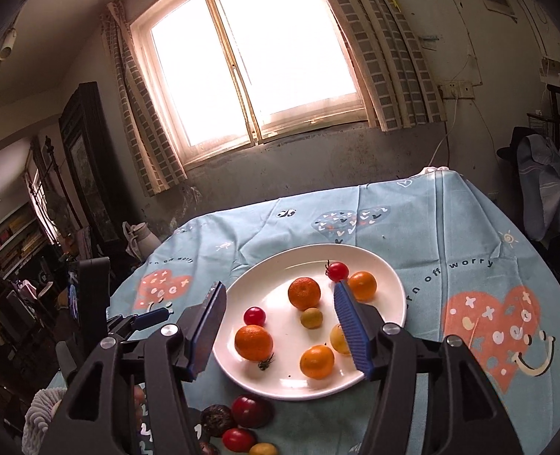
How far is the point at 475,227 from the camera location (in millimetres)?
285

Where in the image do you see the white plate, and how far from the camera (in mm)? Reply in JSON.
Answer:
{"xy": [392, 304], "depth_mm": 242}

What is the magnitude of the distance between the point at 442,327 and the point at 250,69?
1.20m

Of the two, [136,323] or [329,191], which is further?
[329,191]

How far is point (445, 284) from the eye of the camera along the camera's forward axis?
235mm

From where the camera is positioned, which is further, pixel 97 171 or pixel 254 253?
pixel 97 171

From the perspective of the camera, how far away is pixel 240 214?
2.282 feet

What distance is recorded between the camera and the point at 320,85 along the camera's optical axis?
35.12 inches

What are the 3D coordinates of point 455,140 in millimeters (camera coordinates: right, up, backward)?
(825, 409, -779)

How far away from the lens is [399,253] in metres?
0.32

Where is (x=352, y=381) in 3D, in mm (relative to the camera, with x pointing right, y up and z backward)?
(66, -141, -166)

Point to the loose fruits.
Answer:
(238, 441)

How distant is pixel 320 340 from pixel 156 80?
1558 mm

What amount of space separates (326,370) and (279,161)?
1024 mm

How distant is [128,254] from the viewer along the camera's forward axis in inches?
57.29

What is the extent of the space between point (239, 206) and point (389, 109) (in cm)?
92.8

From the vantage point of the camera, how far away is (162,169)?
1.15 metres

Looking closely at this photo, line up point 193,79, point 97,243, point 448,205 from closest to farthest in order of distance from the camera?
point 448,205, point 193,79, point 97,243

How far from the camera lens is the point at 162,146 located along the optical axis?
3.578 feet
